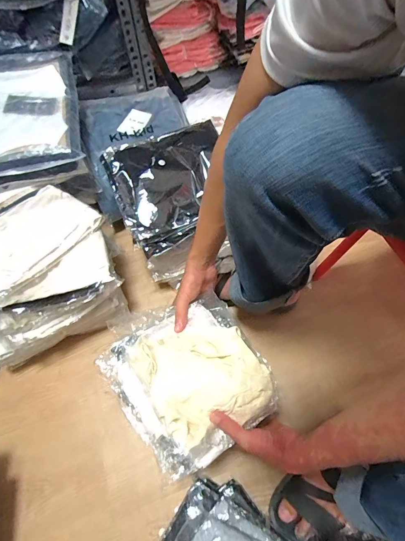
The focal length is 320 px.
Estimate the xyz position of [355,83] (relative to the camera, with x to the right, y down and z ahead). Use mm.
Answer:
(142, -170, 289)

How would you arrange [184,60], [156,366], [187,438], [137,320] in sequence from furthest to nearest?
[184,60] → [137,320] → [156,366] → [187,438]

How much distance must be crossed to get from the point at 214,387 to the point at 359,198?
0.329 m

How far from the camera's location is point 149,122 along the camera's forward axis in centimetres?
83.2

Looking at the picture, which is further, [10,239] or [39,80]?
[39,80]

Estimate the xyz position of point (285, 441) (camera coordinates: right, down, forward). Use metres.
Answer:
(0.125, 0.257, 0.457)

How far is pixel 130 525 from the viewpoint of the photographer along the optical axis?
21.71 inches

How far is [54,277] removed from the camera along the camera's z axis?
22.99 inches

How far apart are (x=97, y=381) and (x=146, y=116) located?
0.657 m

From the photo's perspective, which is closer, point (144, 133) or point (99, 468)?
point (99, 468)

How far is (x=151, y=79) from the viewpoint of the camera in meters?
0.890

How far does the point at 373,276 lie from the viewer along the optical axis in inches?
29.56

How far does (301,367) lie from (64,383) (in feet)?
1.643

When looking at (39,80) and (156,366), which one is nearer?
(156,366)

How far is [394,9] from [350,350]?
2.015 feet

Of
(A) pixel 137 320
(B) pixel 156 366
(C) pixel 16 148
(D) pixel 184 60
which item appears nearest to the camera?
(B) pixel 156 366

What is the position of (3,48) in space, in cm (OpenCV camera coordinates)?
(-43.6, -48.6, 74.0)

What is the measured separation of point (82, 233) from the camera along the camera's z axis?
636 mm

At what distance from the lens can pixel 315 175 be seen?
0.274 metres

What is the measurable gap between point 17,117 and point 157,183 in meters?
0.339

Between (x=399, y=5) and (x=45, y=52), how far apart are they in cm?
80.1

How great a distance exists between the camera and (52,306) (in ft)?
1.938

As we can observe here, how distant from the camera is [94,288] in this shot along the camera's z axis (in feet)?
1.952
